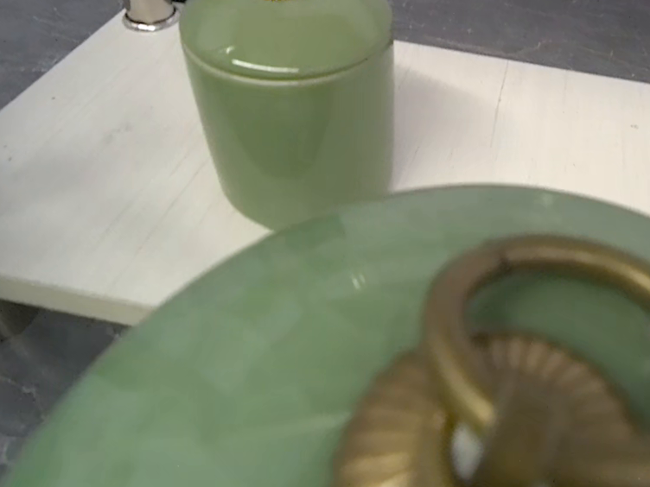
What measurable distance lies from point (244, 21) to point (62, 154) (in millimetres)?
132

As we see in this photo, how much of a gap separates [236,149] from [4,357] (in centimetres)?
15.9

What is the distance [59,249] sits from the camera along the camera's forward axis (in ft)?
0.85

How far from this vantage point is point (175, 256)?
251 millimetres

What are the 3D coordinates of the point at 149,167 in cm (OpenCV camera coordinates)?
(-7.4, -3.3, 28.7)

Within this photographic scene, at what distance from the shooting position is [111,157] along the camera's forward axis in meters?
0.29

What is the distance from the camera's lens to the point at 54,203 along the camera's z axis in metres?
0.28

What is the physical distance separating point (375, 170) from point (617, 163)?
0.419 ft

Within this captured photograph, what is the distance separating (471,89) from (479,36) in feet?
0.61

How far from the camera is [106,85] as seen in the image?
331 millimetres

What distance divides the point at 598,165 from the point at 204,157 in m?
0.19

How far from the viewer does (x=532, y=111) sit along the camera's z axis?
297 mm

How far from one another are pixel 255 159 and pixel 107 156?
10.1 centimetres

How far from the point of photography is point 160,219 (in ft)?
0.87

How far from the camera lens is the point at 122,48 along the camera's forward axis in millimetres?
353

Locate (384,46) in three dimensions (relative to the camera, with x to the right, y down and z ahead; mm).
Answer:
(23, -68, 210)

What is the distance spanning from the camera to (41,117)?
1.037 ft

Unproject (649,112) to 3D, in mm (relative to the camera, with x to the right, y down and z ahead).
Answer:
(181, -68, 290)
